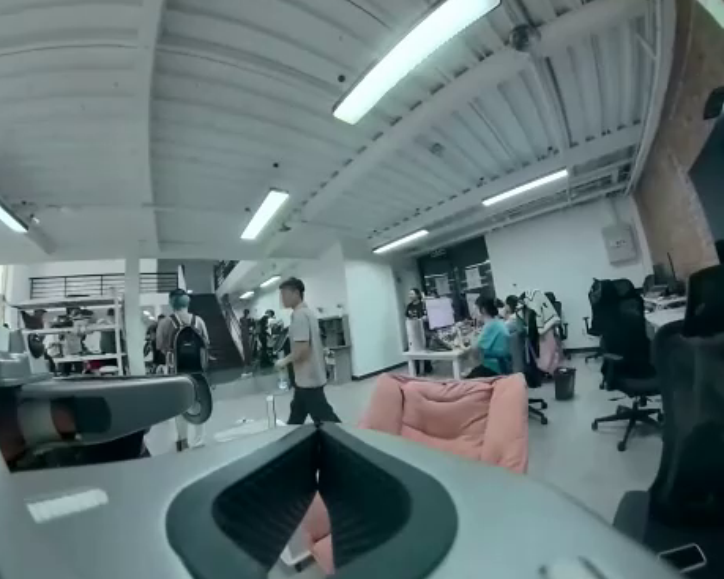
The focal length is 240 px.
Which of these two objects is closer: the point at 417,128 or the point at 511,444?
the point at 511,444

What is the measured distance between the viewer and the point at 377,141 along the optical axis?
2.15 metres

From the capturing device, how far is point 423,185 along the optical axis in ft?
10.00

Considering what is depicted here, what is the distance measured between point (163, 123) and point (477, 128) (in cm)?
279.0

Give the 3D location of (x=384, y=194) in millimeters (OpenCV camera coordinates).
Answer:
(316, -1273, 3161)

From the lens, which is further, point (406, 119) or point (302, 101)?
point (406, 119)

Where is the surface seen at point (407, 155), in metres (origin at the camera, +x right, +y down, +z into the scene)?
(0.514, -1.419, 2.408)

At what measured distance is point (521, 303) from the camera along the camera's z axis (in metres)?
1.94

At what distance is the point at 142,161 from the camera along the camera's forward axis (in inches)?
54.25

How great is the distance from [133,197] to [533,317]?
158.70 inches

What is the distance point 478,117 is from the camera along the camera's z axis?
6.420 feet

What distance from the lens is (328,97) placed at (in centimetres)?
157.3

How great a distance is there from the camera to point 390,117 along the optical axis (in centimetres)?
189.5

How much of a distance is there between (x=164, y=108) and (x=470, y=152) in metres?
2.94

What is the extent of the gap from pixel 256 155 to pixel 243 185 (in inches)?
19.79

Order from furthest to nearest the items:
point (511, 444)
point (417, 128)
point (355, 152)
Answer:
point (355, 152) > point (417, 128) > point (511, 444)

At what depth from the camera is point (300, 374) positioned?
5.561 feet

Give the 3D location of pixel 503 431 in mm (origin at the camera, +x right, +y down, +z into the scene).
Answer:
(464, 433, 645)

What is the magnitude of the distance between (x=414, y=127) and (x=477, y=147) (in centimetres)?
100.9

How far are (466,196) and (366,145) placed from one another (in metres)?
1.87

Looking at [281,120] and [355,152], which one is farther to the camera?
[355,152]

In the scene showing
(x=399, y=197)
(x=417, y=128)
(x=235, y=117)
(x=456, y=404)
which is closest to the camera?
(x=456, y=404)

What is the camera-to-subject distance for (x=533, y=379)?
1763 millimetres
